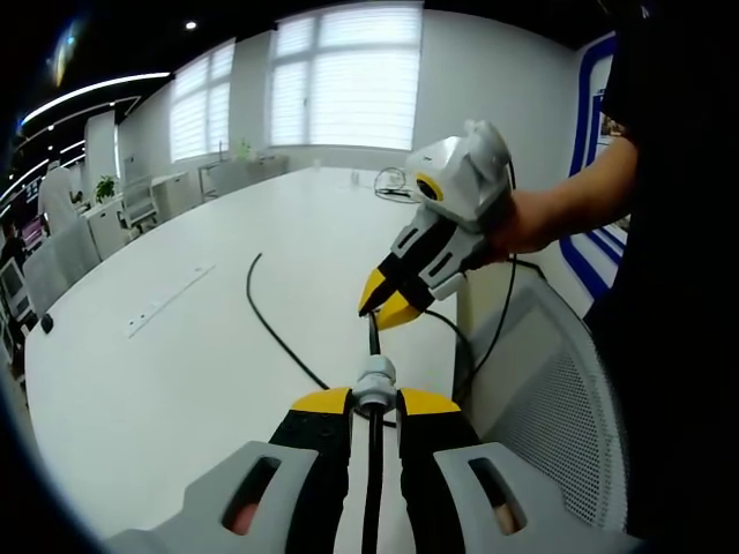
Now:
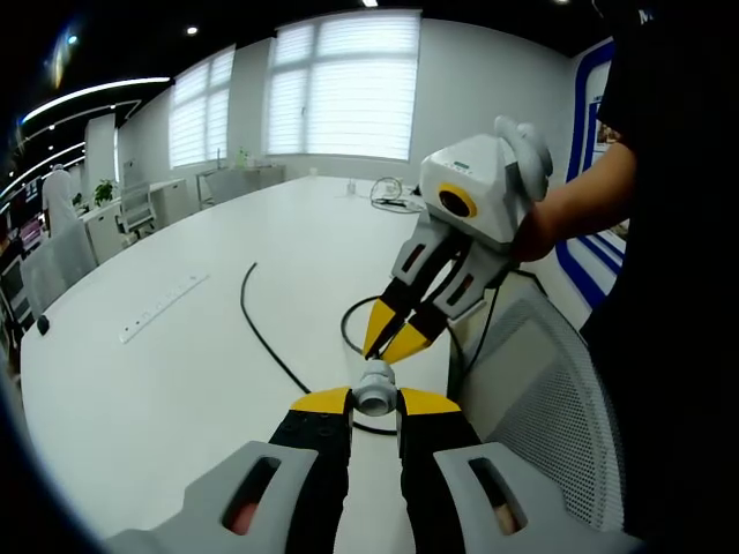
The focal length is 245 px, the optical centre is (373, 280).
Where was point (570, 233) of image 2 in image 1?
[575, 223]
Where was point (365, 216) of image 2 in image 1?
[368, 206]
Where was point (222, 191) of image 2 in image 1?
[224, 183]
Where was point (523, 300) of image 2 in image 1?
[528, 290]
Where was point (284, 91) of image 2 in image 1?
[286, 83]
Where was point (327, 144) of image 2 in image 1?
[330, 135]
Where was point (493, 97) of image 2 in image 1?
[496, 88]
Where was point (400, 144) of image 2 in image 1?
[403, 135]
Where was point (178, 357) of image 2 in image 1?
[185, 348]
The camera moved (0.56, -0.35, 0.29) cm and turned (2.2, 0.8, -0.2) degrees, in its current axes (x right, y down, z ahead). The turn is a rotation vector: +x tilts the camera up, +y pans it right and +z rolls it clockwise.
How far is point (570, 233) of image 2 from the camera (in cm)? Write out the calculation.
Same point in image 1: (575, 223)
Lens distortion: too large to triangulate
Depth ≈ 19.4 cm
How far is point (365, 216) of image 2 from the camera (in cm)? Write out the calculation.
Same point in image 1: (368, 206)
Lens distortion: small
Without the rotation = (368, 206) rotated by (-2.2, -0.8, 0.2) degrees = (365, 216)
Disparity in x = 365 - 365 = 0 px, too small to triangulate
Depth ≈ 102.2 cm
